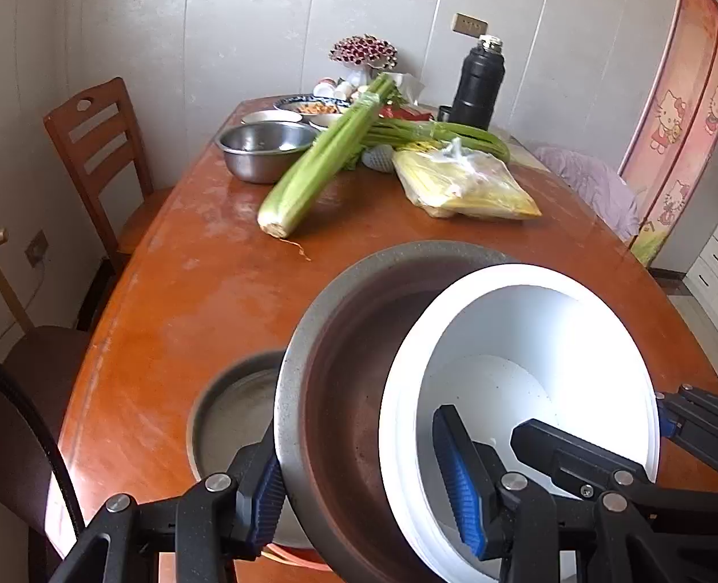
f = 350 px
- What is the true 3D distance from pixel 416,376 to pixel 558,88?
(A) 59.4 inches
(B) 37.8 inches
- (A) 59.4 inches
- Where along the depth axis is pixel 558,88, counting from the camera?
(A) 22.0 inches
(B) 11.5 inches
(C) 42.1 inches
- (C) 42.1 inches
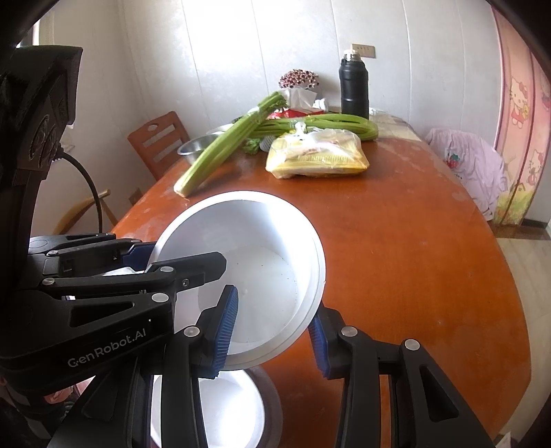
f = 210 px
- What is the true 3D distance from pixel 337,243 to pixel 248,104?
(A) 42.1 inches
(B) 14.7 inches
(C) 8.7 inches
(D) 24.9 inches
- (A) 42.1 inches
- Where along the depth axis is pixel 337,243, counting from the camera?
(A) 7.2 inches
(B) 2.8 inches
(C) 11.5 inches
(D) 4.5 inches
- (C) 11.5 inches
